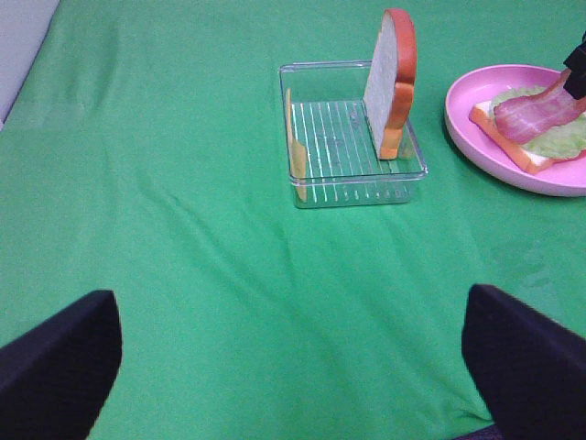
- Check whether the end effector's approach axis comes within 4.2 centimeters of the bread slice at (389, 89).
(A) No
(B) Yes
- A
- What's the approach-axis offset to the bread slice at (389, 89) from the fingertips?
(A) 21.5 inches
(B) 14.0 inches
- B
